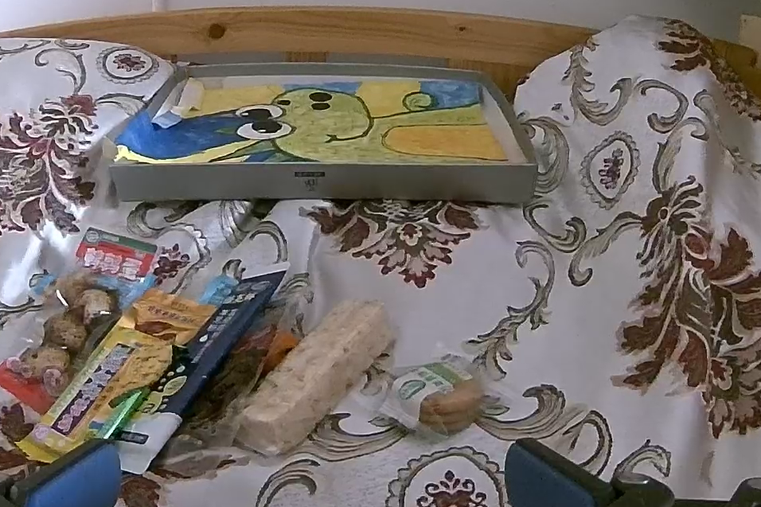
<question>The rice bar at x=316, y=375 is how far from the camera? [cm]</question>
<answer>33.2</answer>
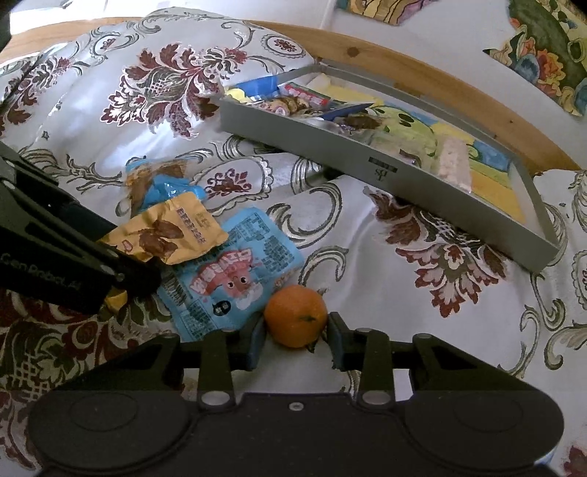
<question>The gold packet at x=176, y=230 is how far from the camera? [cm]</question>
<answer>17.0</answer>
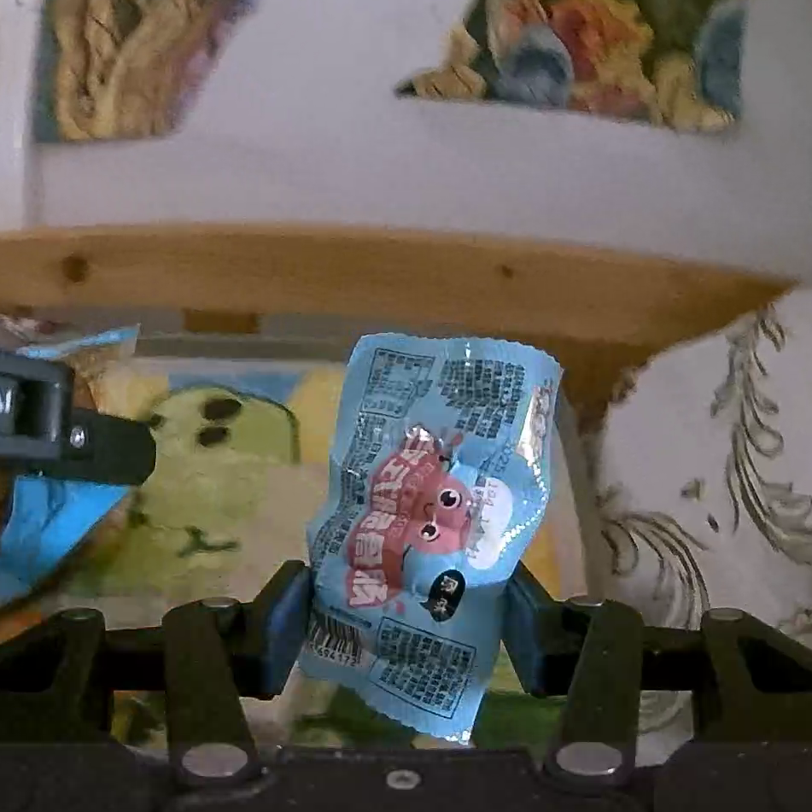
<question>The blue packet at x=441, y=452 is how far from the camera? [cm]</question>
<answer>13.4</answer>
